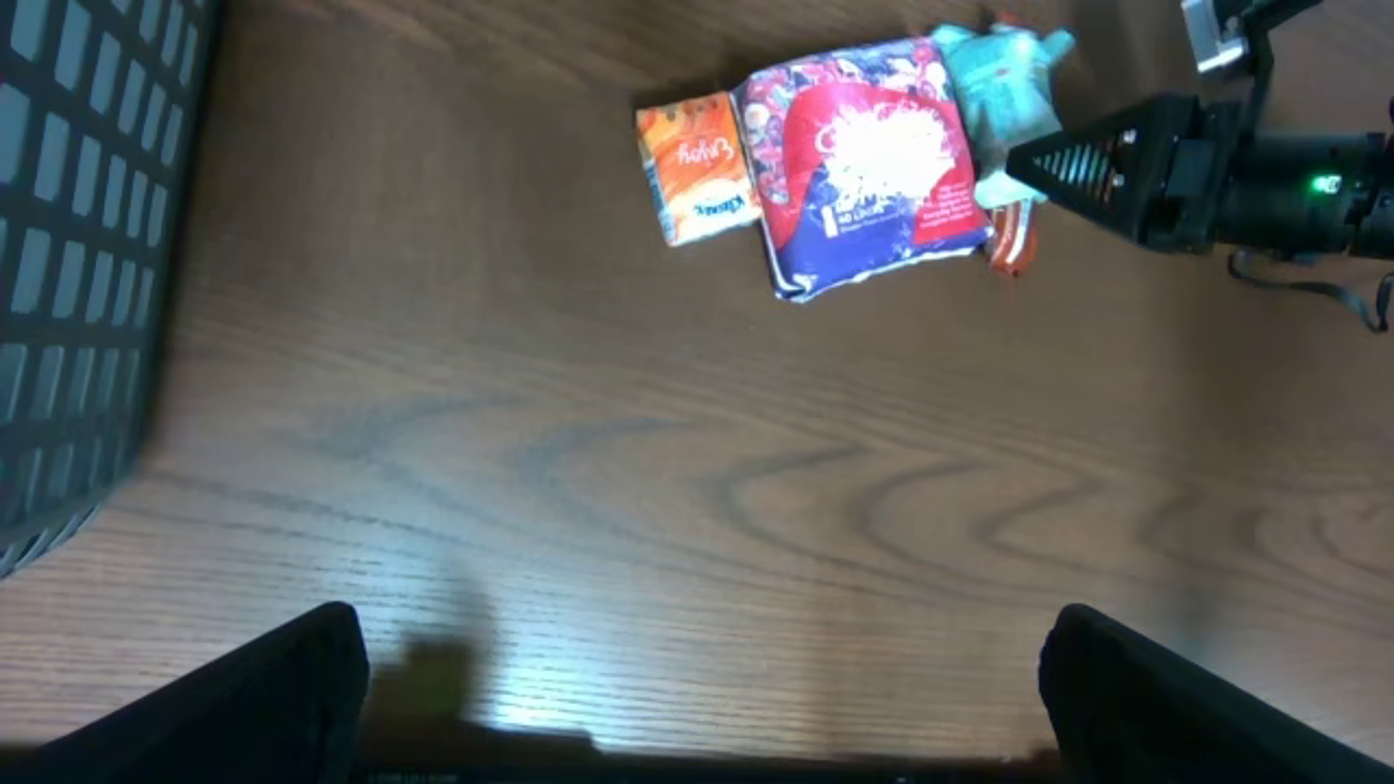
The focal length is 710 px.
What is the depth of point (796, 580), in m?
0.442
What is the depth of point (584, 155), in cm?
40.5
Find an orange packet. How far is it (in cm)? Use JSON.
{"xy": [689, 138], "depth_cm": 38.5}
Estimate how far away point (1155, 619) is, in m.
0.517
